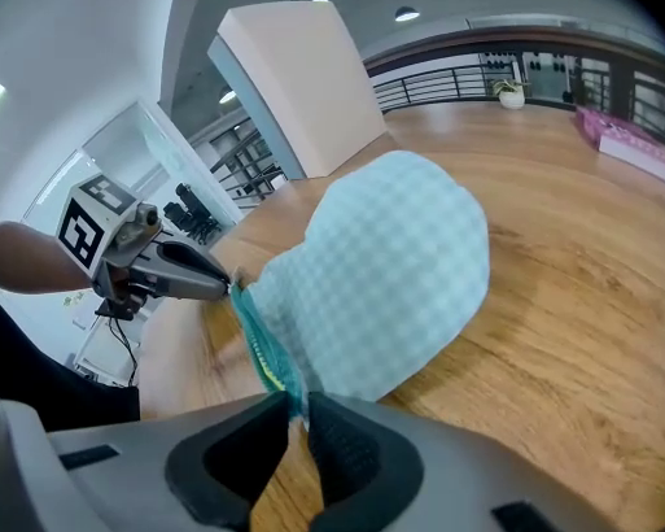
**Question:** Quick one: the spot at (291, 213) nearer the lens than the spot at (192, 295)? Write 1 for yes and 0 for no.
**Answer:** 0

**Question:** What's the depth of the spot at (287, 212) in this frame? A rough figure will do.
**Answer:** 0.30 meters

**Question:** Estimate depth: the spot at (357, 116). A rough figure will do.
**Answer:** 0.35 meters

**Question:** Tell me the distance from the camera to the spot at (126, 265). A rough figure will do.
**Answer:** 0.13 meters

